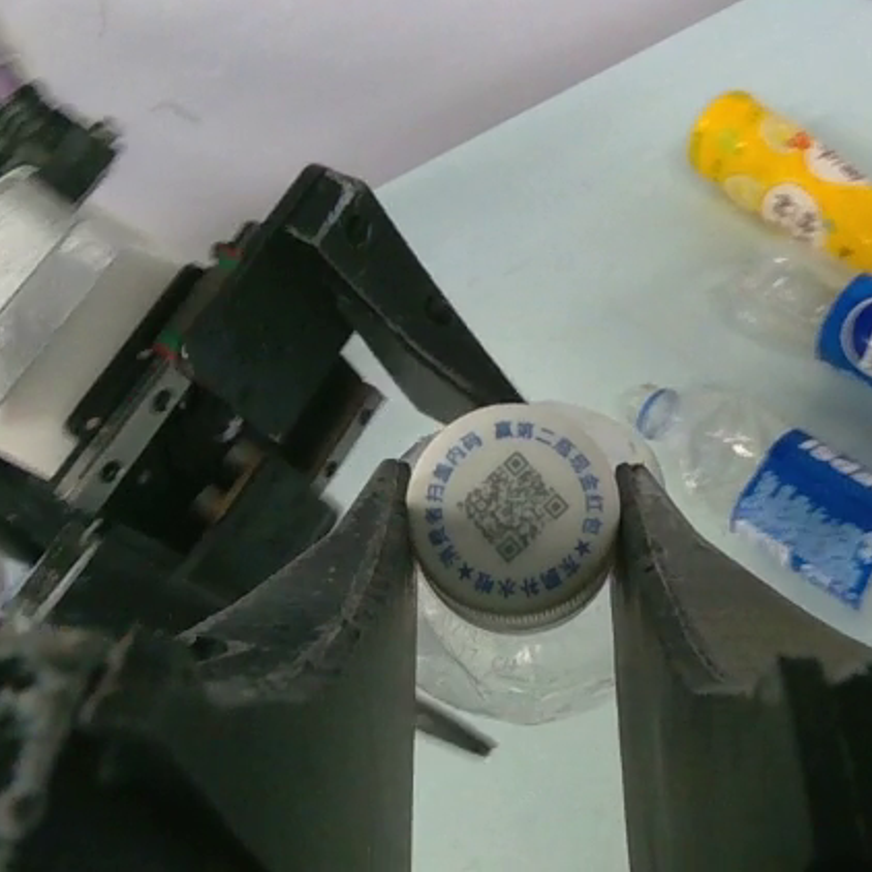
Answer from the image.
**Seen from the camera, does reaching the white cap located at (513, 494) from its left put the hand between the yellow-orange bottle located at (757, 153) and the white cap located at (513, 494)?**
no

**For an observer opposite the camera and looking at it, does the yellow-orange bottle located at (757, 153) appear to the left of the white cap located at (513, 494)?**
yes

